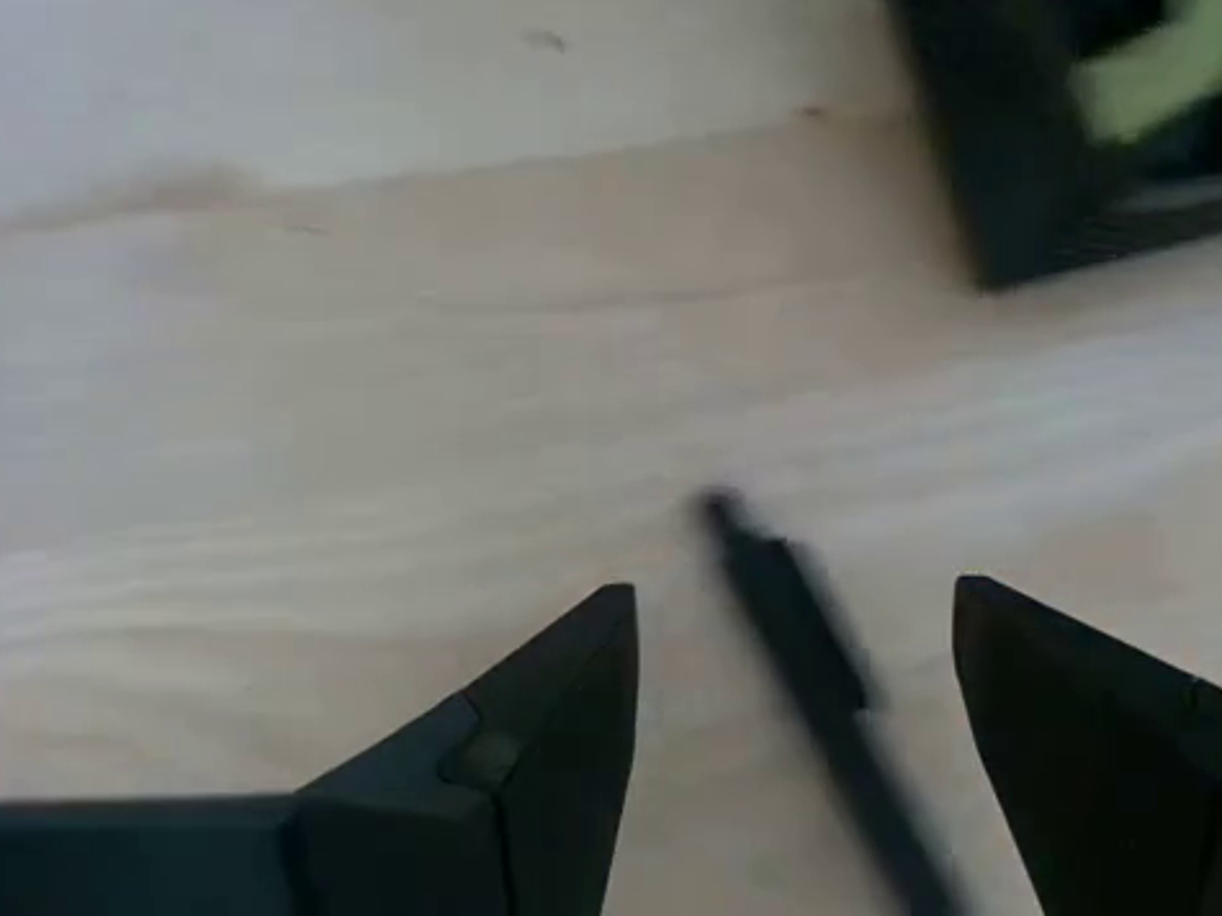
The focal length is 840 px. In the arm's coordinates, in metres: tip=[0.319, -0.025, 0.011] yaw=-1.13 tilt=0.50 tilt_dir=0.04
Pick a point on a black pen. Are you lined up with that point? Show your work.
Black pen: at (814, 680)
Spot straight below the gripper: (755, 599)
Offset right in the image ≈ 0.010 m
Offset up in the image ≈ -0.012 m
Image right, in the arm's axes = (cos(yaw), sin(yaw)) = (cos(-1.13), sin(-1.13)) = (0.427, -0.904)
Image up, in the arm's axes = (-sin(yaw), cos(yaw)) = (0.904, 0.427)
Move = offset right × image right + offset up × image up = 0.010 × (0.427, -0.904) + (-0.012) × (0.904, 0.427) = (-0.007, -0.014) m
Target = tip + move = (0.319, -0.025) + (-0.007, -0.014) = (0.312, -0.039) m
Length of the move = √((-0.007)² + (-0.014)²) = 0.016 m
Lined up (within 0.02 m)? 0.016 < 0.02, so yes
